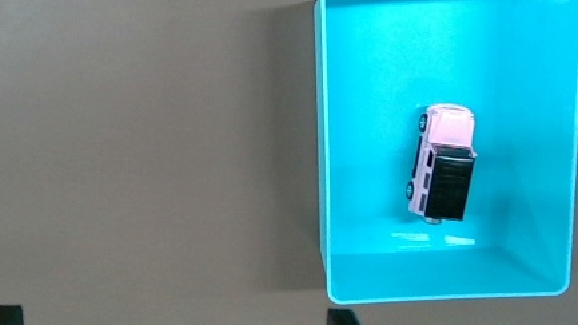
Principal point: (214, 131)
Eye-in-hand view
From the gripper camera's point of view, where exactly is the toy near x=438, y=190? Please answer with x, y, z in millimetres using the axes x right, y down, z forward.
[239, 63, 550]

